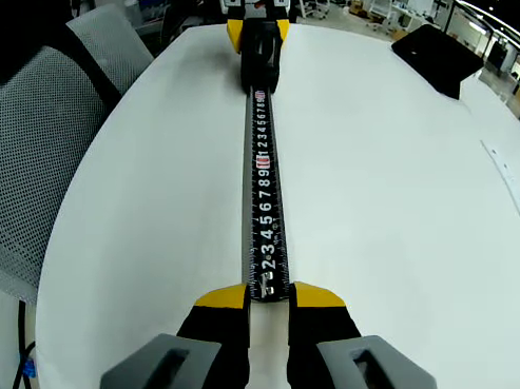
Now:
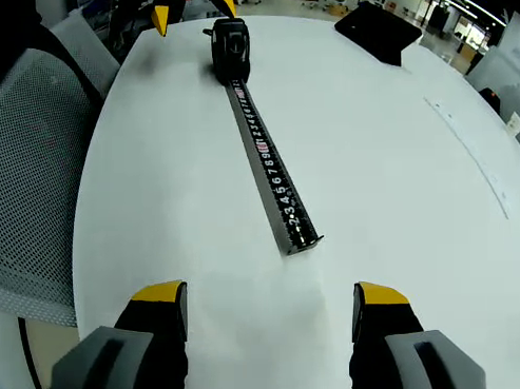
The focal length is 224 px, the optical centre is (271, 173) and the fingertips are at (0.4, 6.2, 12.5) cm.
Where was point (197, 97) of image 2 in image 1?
[216, 101]
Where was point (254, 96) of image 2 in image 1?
[277, 106]
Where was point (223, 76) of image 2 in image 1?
[246, 80]
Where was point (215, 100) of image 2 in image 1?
[231, 106]
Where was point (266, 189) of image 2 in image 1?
[248, 215]
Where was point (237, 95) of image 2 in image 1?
[255, 98]
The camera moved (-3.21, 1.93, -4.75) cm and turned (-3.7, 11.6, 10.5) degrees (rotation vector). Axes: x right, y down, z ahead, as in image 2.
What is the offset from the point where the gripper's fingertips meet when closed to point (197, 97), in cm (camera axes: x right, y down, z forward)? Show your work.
Match in image 1: (216, 101)
Lens distortion: small
Corrected for the turn = (216, 101) rotated by (3.7, -11.6, -10.5) degrees = (147, 95)
Parallax in x = 147 - 197 = -50 px
Pixels from centre = 147 - 271 = -124 px
Depth = (focal length · move right - pixels from centre · move ahead) / parallax = (224 · (-3.21) - (-124) · (-4.75)) / (-50) = (-719.04 - 589) / (-50) = -1308.04 / (-50) = 26.2 cm
Right of the camera ≈ -9.3 cm
Down from the camera ≈ -9.7 cm
From the fingertips = (right, down, depth) - fingertips = (-9.3, -9.7, 26.2) - (0.4, 6.2, 12.5) = (-9.7, -15.9, 13.7) cm
If I closed now, would that point be between the fingertips? no
